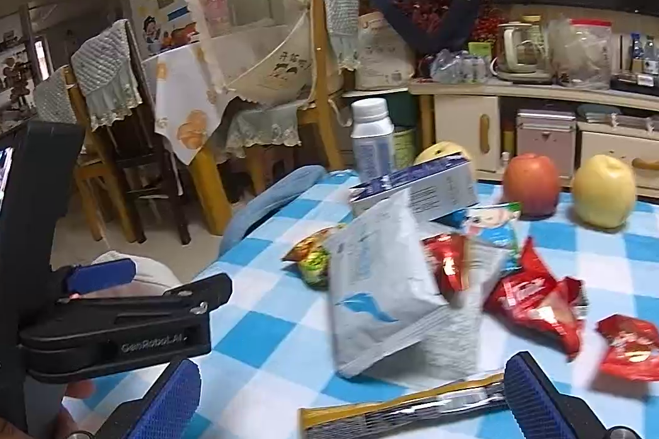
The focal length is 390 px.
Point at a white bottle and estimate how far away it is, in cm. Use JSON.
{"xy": [372, 135], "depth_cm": 44.3}
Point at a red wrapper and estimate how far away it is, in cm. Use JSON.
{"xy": [634, 356], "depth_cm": 20.1}
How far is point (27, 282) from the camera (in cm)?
11.0
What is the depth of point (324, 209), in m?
0.516
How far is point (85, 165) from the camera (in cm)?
154.8
